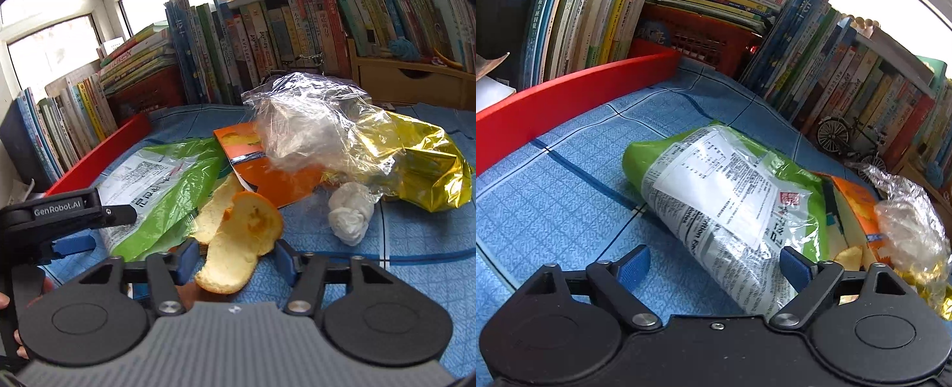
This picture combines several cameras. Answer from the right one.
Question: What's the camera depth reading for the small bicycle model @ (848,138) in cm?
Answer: 41.1

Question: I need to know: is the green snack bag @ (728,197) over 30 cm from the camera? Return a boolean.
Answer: False

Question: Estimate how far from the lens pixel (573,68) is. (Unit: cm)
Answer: 28.8

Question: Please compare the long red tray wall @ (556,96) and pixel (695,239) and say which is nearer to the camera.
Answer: pixel (695,239)

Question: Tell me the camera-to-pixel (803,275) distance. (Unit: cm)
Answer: 10.9

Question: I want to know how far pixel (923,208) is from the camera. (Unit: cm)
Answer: 18.7

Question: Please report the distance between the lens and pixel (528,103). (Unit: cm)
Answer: 15.5

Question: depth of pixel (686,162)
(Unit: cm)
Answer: 18.1

